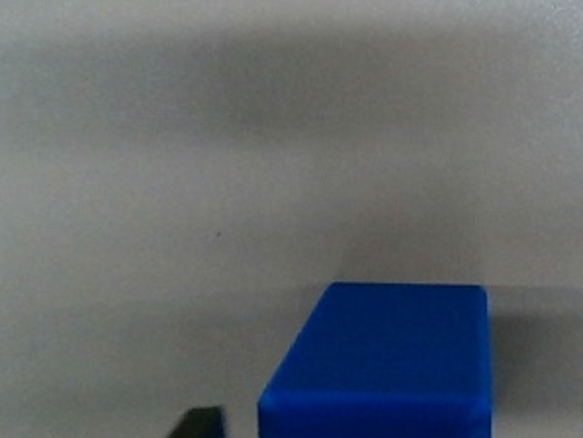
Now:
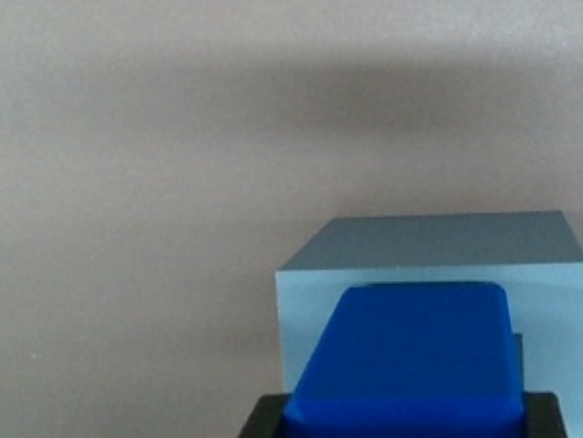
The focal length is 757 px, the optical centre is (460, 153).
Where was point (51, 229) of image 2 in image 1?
[501, 204]
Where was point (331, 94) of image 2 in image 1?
out of view
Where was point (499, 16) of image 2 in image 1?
out of view
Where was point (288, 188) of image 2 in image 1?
out of view
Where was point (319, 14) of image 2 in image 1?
out of view
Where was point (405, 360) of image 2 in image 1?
moved
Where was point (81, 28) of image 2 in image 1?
out of view
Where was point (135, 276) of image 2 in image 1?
out of view
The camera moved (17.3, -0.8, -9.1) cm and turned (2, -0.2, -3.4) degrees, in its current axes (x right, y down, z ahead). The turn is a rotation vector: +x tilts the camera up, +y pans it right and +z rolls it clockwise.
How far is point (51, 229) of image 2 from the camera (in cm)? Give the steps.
In image 1: (501, 204)
Lens distortion: small
With the camera's turn undone = (501, 204) rotated by (-2, 0.2, 3.4) degrees = (500, 233)
Parallax in x = 500 - 51 = 449 px
Pixels from centre = 500 - 460 = 40 px
Depth = (focal length * move right - pixels from centre * move ahead) / parallax = (757 * 17.3 - 40 * (-9.1)) / 449 = (13096.1 - (-364)) / 449 = 13460.1 / 449 = 30.0 cm
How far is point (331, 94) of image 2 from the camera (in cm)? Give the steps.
In image 1: out of view, so can't triangulate
Estimated depth: about 28.9 cm
